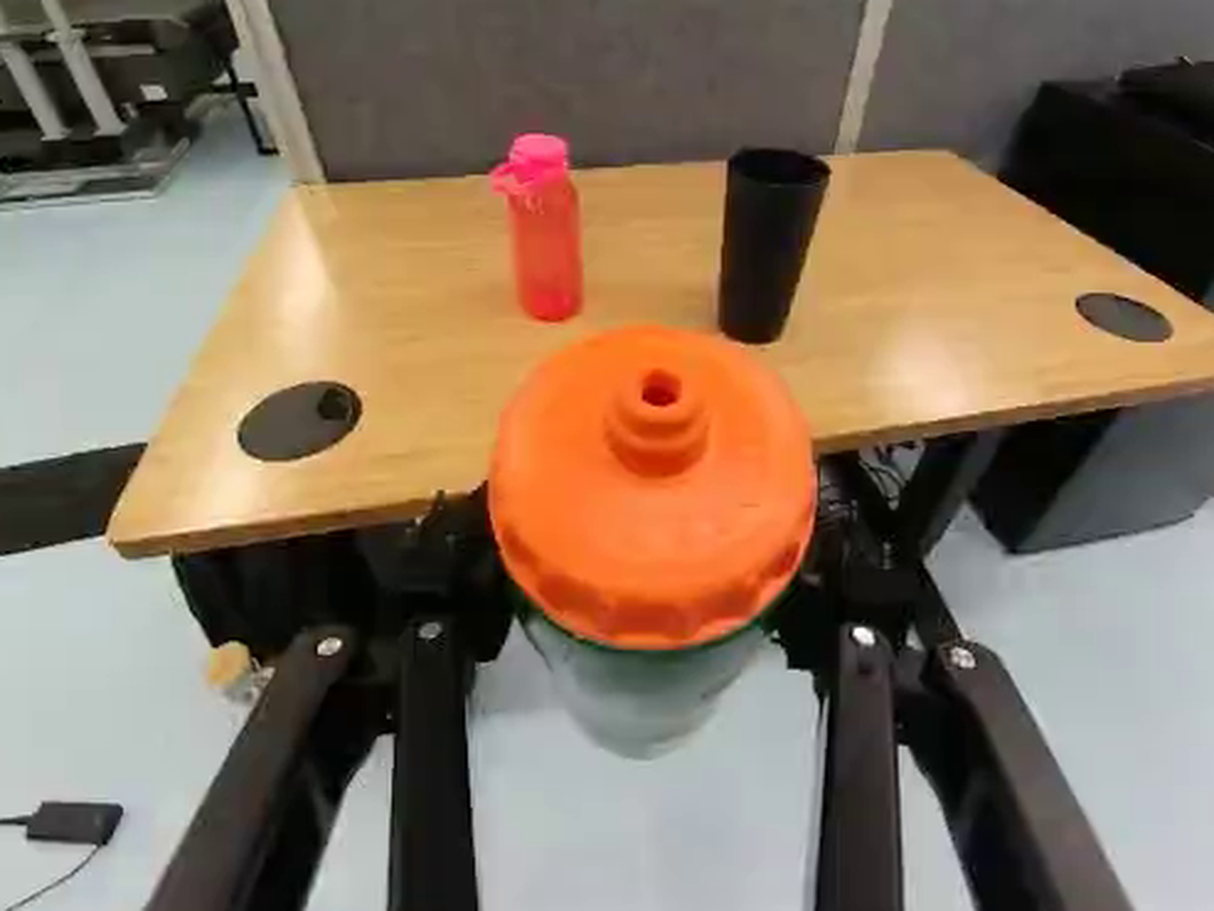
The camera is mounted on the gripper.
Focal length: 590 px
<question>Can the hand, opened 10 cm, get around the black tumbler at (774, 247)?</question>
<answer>Yep.</answer>
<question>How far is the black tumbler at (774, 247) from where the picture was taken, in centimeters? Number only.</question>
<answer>51.2</answer>
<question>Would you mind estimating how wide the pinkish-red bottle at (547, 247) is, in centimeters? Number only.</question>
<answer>7.0</answer>
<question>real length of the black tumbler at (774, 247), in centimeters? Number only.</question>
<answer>18.2</answer>
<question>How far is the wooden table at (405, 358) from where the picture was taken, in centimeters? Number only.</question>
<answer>55.5</answer>
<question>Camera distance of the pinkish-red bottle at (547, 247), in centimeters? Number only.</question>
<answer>55.9</answer>
